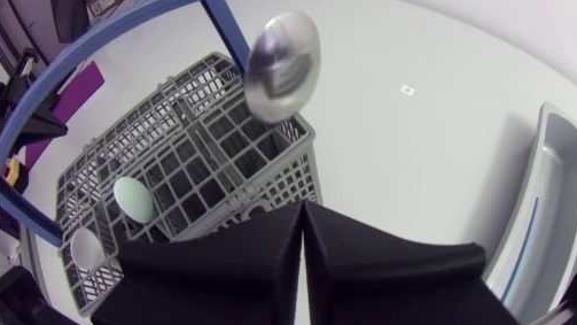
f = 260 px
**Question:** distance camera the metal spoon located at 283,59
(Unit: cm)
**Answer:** 9.1

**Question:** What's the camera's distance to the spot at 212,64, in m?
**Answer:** 0.217

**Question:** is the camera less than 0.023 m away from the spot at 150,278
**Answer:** No.

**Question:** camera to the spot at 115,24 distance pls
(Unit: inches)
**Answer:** 3.8

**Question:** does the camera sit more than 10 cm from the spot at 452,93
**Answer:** Yes.

